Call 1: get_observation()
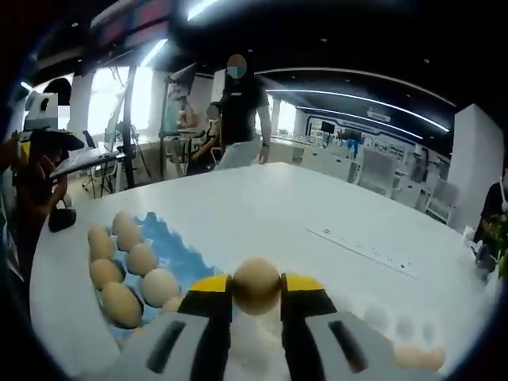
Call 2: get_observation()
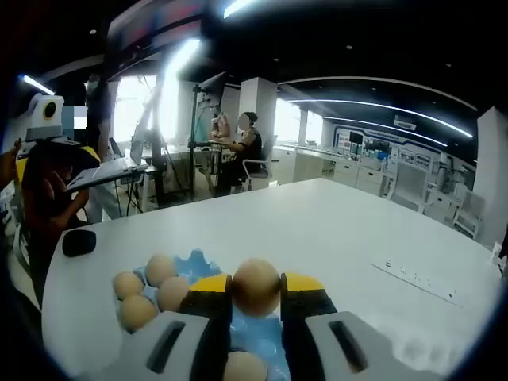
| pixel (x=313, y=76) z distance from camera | 3110 millimetres. |
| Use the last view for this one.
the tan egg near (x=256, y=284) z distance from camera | 105 millimetres. |
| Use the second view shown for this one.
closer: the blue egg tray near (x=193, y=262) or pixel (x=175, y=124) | The blue egg tray near (x=193, y=262). |
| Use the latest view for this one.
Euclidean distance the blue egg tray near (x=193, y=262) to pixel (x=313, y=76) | 4405 millimetres. |
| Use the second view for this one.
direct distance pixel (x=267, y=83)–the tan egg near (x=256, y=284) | 4690 millimetres. |
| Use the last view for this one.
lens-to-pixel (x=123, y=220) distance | 317 millimetres. |
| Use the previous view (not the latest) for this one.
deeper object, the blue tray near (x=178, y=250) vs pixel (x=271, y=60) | Pixel (x=271, y=60). |
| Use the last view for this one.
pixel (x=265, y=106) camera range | 3891 millimetres. |
